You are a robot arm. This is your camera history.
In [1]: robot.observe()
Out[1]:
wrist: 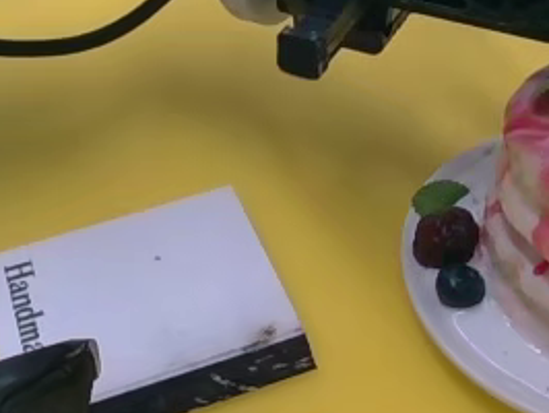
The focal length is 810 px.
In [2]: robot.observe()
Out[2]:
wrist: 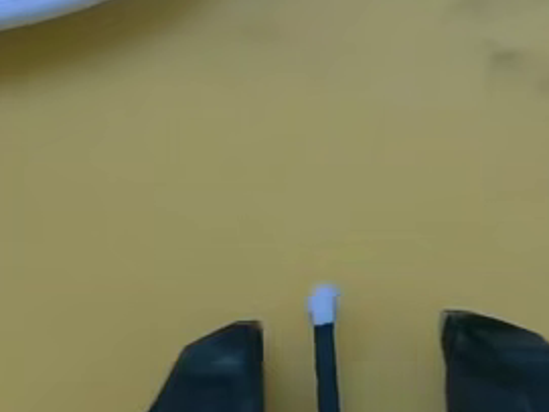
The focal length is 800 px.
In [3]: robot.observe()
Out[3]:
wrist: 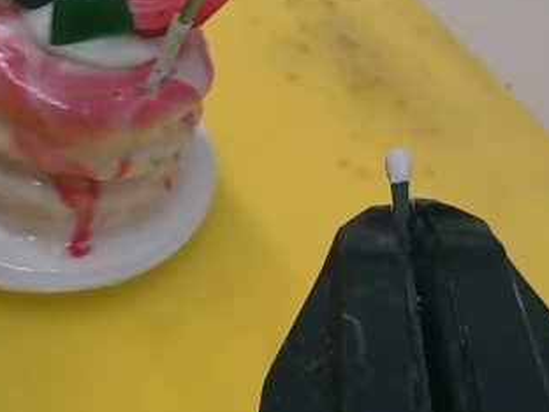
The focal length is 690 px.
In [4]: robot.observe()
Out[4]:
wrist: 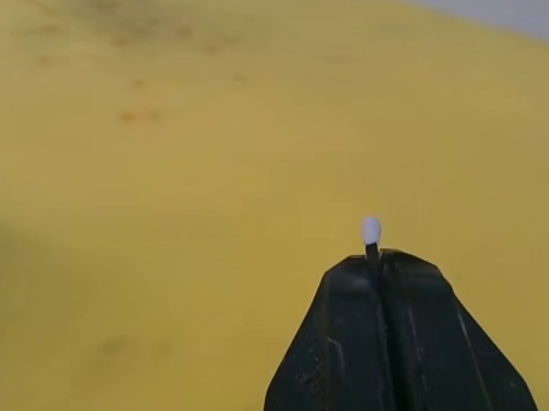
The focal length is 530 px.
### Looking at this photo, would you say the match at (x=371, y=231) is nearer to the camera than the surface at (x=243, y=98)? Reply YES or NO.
YES

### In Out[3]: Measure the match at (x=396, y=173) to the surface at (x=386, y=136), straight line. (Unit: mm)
Looks like 250 mm.

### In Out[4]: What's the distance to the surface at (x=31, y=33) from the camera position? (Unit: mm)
I'd say 258 mm.

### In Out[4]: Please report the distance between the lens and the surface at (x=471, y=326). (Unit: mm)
The camera is 70 mm from the surface at (x=471, y=326).

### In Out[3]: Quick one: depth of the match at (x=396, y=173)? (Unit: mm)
It's roughly 108 mm from the lens.

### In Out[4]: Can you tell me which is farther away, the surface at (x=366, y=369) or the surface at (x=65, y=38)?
The surface at (x=65, y=38) is further.

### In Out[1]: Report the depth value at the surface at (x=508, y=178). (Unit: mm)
The surface at (x=508, y=178) sits about 216 mm away.

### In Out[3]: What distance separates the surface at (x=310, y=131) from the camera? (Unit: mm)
I'd say 331 mm.

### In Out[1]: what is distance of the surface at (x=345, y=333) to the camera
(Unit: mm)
239 mm.

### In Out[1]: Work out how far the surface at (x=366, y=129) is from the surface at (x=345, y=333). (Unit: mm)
Close to 92 mm.

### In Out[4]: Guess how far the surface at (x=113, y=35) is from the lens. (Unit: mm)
It's roughly 260 mm from the lens.

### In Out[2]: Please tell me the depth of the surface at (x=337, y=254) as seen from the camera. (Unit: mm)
Around 118 mm.

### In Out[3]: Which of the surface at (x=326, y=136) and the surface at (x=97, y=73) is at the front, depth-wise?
It looks like the surface at (x=97, y=73) is nearer.

